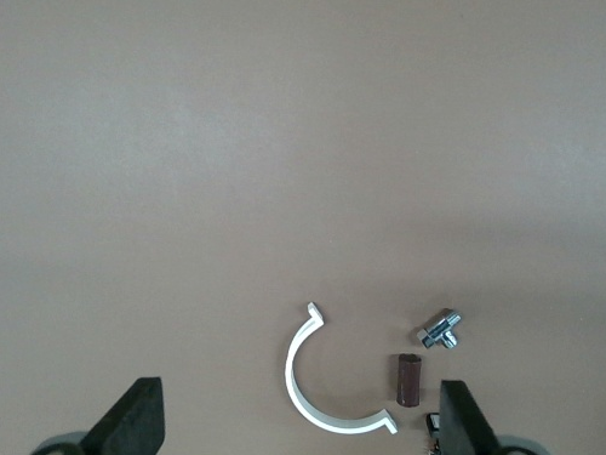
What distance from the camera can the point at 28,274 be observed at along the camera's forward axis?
0.624 metres

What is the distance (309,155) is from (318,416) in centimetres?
33.7

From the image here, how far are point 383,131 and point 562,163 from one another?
231 mm

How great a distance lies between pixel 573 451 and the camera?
2.004 ft

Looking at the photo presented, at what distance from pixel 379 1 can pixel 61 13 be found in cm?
38.8

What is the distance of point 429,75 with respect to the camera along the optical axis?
0.570 metres

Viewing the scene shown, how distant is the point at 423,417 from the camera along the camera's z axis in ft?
2.022

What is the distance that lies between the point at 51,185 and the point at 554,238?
0.644m

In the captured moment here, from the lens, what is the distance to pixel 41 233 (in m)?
0.618

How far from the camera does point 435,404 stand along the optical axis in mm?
614

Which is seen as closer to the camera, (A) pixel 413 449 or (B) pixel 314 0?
(B) pixel 314 0

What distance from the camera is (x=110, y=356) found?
0.631 metres

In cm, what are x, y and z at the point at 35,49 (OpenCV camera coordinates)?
(-32.7, -21.9, 59.3)

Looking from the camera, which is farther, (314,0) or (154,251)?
(154,251)

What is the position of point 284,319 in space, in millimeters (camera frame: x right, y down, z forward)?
(-24, 119, 613)

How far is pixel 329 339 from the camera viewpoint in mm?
612

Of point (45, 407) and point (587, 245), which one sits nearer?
point (587, 245)

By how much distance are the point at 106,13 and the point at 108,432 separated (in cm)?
58.9

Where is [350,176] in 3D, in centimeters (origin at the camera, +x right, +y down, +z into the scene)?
(6.1, -6.4, 58.9)

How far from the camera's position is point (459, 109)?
1.877ft

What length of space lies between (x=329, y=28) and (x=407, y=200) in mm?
232
